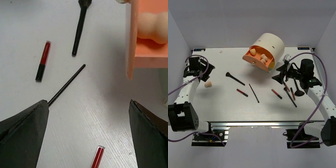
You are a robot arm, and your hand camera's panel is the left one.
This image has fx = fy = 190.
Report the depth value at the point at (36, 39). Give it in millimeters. 470
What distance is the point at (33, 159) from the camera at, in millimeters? 120
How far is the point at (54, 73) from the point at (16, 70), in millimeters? 87
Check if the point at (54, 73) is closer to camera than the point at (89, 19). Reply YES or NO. YES
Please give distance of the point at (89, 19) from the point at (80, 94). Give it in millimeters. 212
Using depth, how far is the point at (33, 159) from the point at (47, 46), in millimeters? 360
